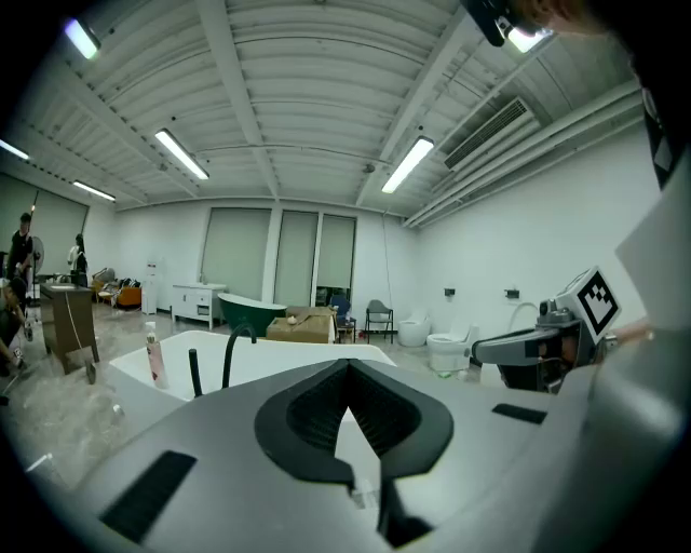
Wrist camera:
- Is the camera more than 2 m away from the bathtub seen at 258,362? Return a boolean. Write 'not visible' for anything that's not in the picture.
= false
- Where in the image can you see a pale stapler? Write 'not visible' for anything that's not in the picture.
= not visible
